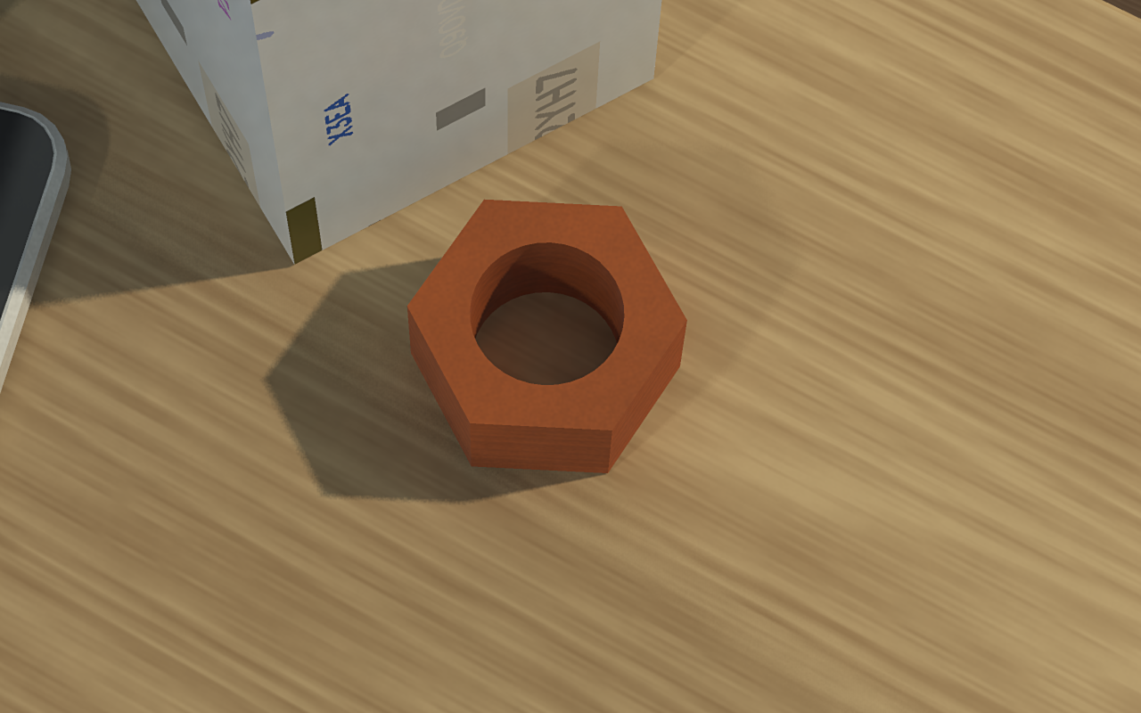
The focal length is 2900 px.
| the nut @ 559,263 depth from viewpoint (mm) | 471 |
| Euclidean distance the spot at 578,466 to the spot at 242,555 (mm) | 56 |
| distance from camera to the spot at 491,203 (mm) | 466 |
| spatial distance the nut @ 559,263 to the spot at 197,95 (mm) | 70 |
| the spot at 242,555 distance to camera (mm) | 465 |
| the spot at 197,95 camera range (mm) | 490 |
| the spot at 578,466 depth value (mm) | 469 |
| depth to the spot at 527,25 (mm) | 453 |
